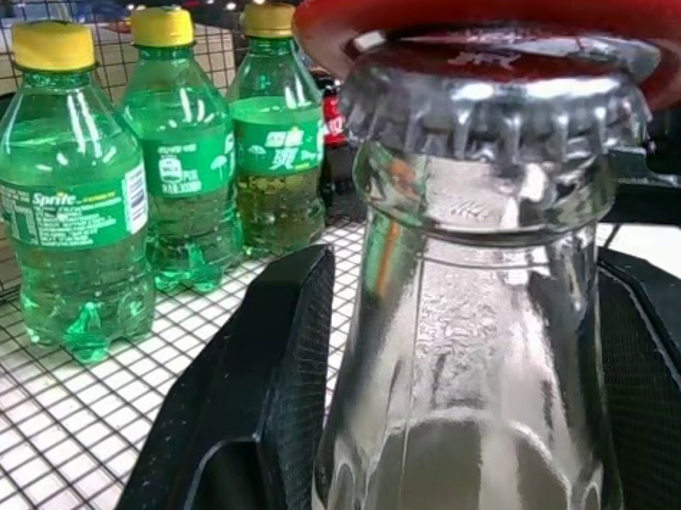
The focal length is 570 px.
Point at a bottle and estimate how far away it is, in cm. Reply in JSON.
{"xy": [66, 171], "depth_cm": 24.8}
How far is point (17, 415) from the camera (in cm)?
25.4
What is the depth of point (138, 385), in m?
0.276
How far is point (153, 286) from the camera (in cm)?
31.3
